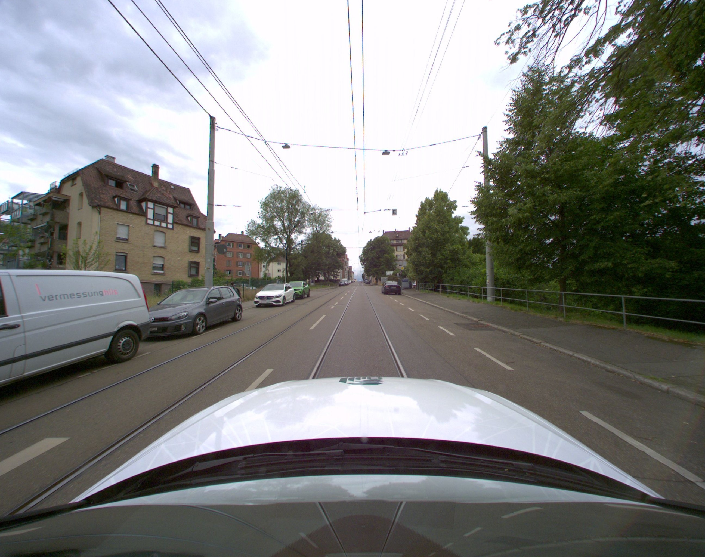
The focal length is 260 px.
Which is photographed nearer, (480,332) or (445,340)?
(445,340)

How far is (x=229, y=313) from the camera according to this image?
32.7 feet

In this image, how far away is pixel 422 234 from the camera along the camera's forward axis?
25.8 meters

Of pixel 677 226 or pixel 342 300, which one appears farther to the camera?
pixel 342 300

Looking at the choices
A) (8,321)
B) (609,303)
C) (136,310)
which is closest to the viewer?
(8,321)

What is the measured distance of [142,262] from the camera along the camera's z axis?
2905 centimetres

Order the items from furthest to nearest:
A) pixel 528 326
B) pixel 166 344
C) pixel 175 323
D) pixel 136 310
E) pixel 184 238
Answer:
pixel 184 238 → pixel 528 326 → pixel 175 323 → pixel 166 344 → pixel 136 310

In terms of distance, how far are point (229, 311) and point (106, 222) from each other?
2710 centimetres

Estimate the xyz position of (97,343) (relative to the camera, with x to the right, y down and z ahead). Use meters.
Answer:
(-4.79, 1.20, 4.86)

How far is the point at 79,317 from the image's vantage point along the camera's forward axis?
4.55m

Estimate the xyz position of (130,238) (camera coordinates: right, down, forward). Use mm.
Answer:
(-24210, -4088, 28188)

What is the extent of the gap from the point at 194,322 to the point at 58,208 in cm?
3761

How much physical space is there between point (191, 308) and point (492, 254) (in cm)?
1258

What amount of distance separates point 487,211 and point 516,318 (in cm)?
410

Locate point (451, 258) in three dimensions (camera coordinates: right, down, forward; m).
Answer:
(8.61, -1.63, 24.03)

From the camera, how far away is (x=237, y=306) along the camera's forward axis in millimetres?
10682

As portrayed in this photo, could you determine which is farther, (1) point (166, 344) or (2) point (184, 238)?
(2) point (184, 238)

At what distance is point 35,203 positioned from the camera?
1166 inches

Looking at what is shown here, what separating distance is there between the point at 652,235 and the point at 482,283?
918 cm

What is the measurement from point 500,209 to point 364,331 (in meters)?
7.04

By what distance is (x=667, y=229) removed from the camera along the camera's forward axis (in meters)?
10.2

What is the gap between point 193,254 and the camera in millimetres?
34036

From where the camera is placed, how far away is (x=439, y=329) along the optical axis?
8343 mm
